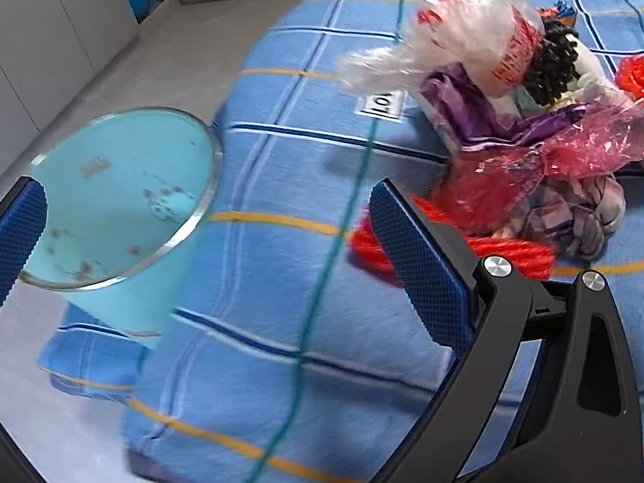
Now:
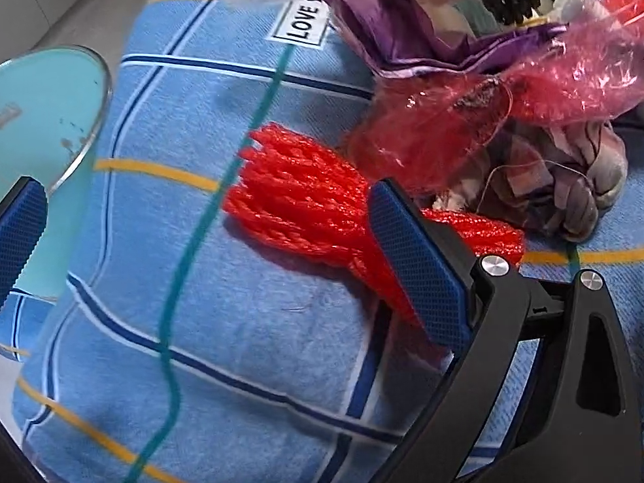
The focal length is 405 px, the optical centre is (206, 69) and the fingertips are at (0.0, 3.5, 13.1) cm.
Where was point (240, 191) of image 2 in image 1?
[362, 233]
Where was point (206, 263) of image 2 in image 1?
[335, 287]
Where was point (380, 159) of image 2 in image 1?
[457, 207]
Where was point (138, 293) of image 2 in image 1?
[276, 315]
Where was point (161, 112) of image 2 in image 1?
[280, 174]
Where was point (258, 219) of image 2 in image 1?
[377, 253]
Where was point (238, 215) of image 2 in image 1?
[361, 251]
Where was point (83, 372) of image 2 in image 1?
[210, 388]
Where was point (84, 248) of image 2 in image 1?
[199, 285]
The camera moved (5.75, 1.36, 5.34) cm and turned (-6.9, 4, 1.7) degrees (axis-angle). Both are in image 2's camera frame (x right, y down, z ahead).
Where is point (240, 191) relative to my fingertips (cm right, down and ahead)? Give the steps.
Same point in image 1: (362, 233)
Lens distortion: too large to triangulate
Estimated depth ≈ 14.9 cm
Right of the camera = (x - centre x) × depth / focal length = (240 - 206) × 14.9 / 405 = 1.3 cm
Down from the camera = (y - centre y) × depth / focal length = (191 - 69) × 14.9 / 405 = 4.5 cm
From the fingertips = (right, down, depth) - fingertips = (1.3, 4.5, 14.9) - (0.0, 3.5, 13.1) = (1.3, 1.0, 1.8) cm
Between the fingers? maybe
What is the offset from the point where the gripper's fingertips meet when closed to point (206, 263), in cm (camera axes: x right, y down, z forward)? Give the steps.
Same point in image 1: (335, 287)
Lens distortion: too large to triangulate
Estimated depth ≈ 14.5 cm
Right of the camera ≈ 0.0 cm
Down from the camera ≈ 7.5 cm
From the fingertips = (right, down, depth) - fingertips = (0.0, 7.5, 14.5) - (0.0, 3.5, 13.1) = (0.0, 4.0, 1.4) cm
Between the fingers? no
